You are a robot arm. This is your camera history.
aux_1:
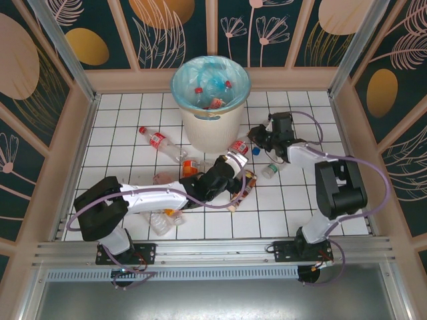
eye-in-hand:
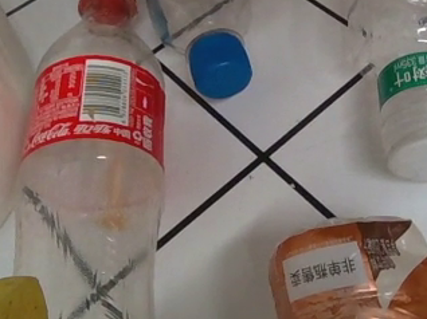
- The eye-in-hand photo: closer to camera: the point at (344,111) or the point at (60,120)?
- The point at (60,120)
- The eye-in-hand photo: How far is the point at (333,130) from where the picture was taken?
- Approx. 273 mm
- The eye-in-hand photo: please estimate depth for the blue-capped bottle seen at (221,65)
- Approx. 257 mm
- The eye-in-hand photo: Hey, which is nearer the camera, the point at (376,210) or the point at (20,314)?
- The point at (20,314)
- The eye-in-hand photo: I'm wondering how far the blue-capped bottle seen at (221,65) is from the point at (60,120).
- Approx. 81 mm
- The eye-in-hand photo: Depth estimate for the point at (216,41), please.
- Approx. 261 mm
